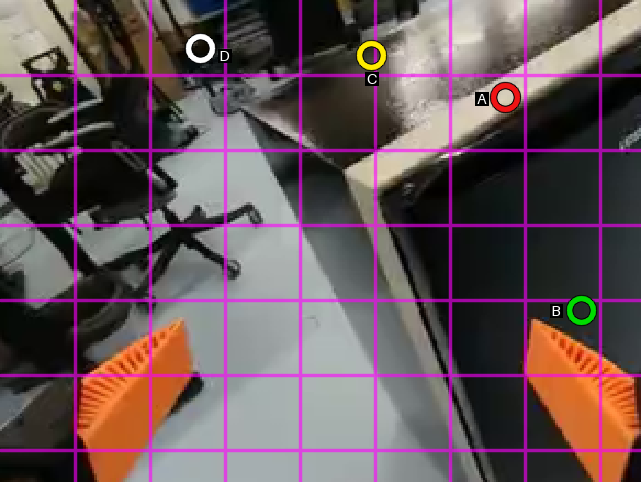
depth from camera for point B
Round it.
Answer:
16 inches
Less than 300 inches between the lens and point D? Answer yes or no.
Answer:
yes
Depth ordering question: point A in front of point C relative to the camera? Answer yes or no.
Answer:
yes
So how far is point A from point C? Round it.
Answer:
11 inches
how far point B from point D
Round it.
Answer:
205 inches
